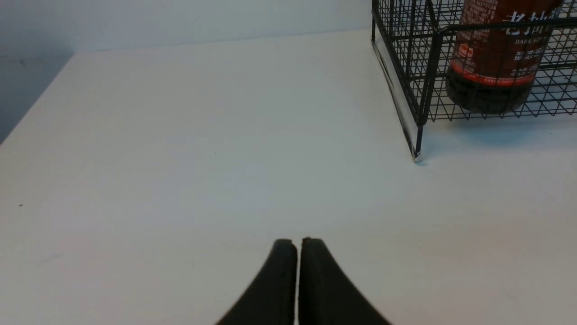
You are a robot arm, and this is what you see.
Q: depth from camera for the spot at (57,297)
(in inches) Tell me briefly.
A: The distance between the lens and the spot at (57,297) is 11.2 in.
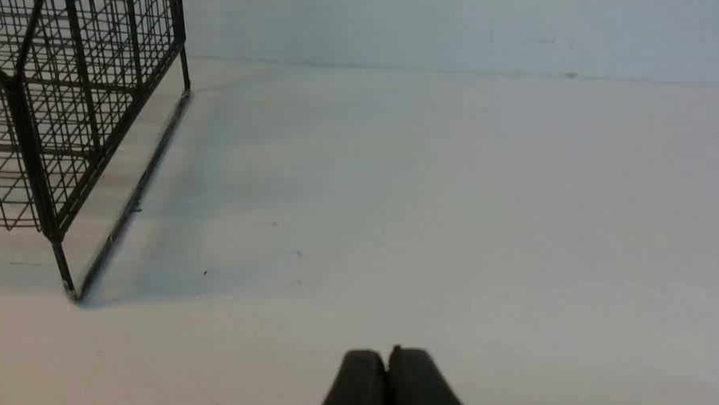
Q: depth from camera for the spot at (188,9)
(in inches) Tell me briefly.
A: The distance between the lens and the spot at (188,9) is 22.3 in.
